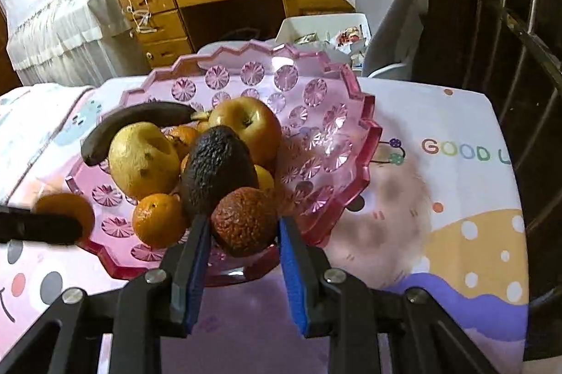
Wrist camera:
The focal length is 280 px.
the wrinkled brown fruit @ x=244, y=220-the patterned counter @ x=449, y=201 closer to camera:
the wrinkled brown fruit
the wrinkled brown fruit @ x=244, y=220 est. width:
30 mm
the avocado @ x=218, y=171 distance from lens:
167 mm
